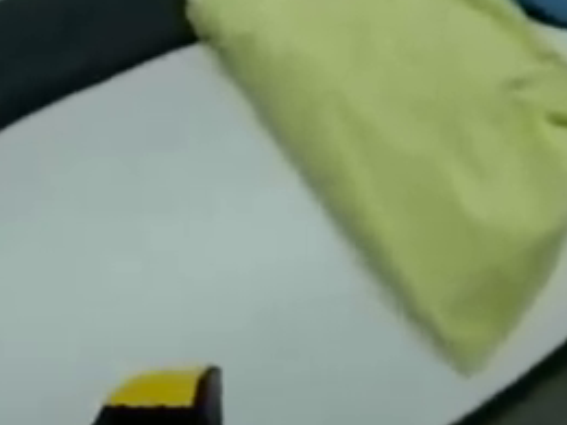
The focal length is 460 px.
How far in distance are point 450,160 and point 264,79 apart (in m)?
0.115

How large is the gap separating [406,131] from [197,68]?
0.426 feet

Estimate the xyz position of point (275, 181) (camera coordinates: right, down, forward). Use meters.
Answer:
(-0.004, -0.015, 0.234)

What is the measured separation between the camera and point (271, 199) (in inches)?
9.01

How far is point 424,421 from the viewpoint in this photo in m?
0.182

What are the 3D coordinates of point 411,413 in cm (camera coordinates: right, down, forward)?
(5.0, 8.8, 18.4)

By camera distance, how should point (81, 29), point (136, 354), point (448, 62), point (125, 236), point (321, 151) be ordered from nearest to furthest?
point (136, 354) → point (125, 236) → point (321, 151) → point (81, 29) → point (448, 62)

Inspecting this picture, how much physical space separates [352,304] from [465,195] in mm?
86

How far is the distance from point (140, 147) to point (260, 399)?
0.134m

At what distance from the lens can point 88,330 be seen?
0.182m

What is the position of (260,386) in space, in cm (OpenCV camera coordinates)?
(-1.3, 7.1, 18.2)

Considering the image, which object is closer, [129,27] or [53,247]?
[53,247]

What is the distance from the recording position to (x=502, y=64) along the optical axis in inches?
12.54

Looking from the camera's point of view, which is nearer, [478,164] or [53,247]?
[53,247]

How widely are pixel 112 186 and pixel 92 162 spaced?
0.018m

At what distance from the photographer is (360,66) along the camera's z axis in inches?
10.98

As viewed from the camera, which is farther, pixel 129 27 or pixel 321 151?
pixel 129 27

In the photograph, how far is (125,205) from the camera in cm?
21.3

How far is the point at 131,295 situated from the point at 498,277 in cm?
17.4

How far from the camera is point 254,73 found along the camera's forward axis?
258mm

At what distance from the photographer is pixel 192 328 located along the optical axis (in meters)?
0.191

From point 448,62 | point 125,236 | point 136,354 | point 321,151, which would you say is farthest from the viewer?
point 448,62

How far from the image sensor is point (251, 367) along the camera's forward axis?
0.186 metres
